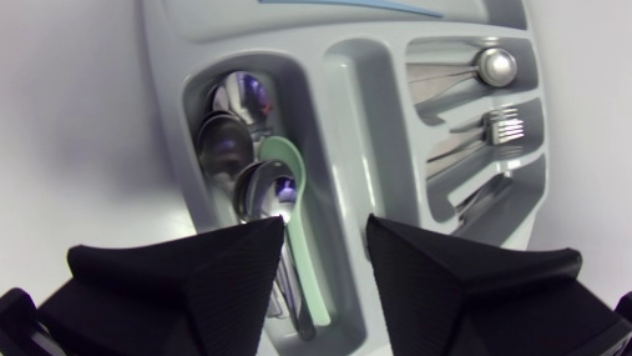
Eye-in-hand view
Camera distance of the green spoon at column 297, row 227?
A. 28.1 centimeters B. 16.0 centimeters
B
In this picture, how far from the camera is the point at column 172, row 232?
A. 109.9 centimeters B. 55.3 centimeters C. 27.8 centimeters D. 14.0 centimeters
D
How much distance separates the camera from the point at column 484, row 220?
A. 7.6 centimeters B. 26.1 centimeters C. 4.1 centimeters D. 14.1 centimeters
B
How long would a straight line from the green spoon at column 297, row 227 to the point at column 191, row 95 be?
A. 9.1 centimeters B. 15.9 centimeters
A
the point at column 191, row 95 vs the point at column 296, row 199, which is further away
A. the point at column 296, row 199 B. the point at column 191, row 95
A
